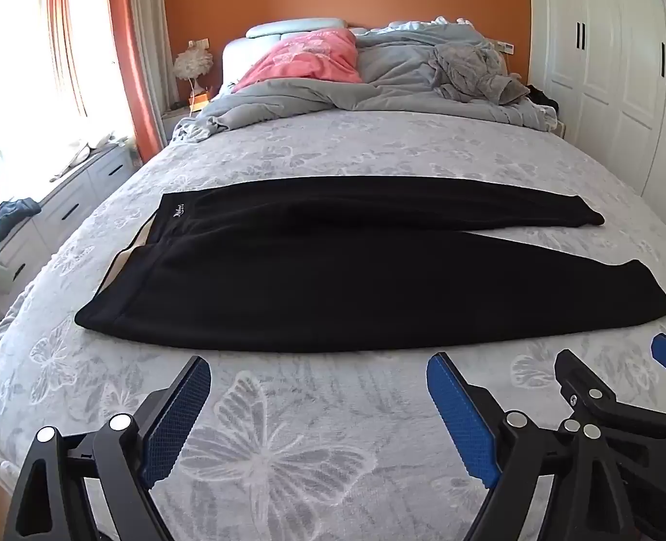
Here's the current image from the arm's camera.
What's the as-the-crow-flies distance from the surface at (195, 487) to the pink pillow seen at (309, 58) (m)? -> 1.444 meters
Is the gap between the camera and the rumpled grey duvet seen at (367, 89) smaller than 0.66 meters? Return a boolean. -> False
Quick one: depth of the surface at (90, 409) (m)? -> 0.215 meters
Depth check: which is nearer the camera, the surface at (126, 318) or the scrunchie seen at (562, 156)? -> Not in view
